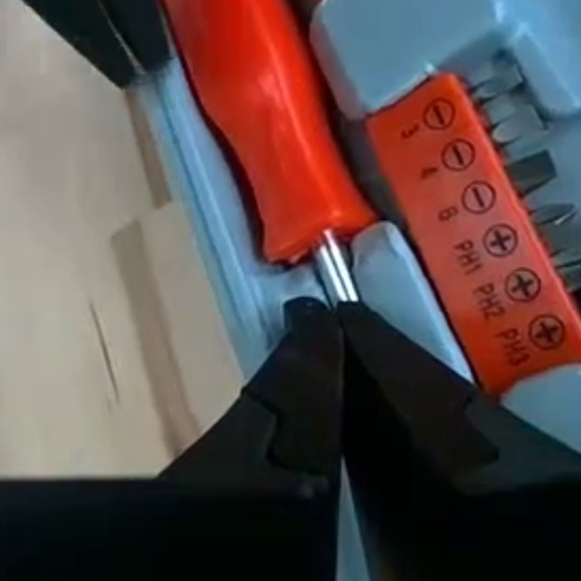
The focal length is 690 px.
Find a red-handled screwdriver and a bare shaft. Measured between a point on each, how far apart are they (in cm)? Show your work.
Red-handled screwdriver: at (234, 71), depth ≈ 12.3 cm
Bare shaft: at (327, 278), depth ≈ 11.4 cm
Difference in the image plane ≈ 4.0 cm
Depth difference = 12.3 - 11.4 = 0.9 cm
Total distance = √(difference in the image plane² + depth difference²) = √(4.0² + 0.9²) = 4.1 cm
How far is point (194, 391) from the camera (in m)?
0.147
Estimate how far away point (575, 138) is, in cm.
10.9
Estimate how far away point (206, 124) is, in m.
0.126
